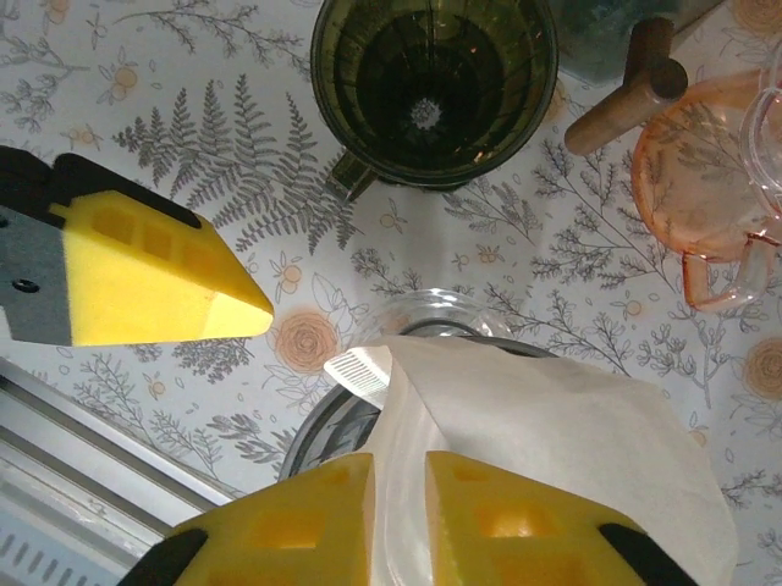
<question>Which piece, left or right, would the dark green dripper land in if the picture were sliced top to bottom at a point between the wooden handle and the dark green dripper?</question>
<answer>left</answer>
<question>Which side of the wooden handle, left or right as the camera sees it, would you poke so that it slides closer to the dark green dripper?</question>
<answer>right</answer>
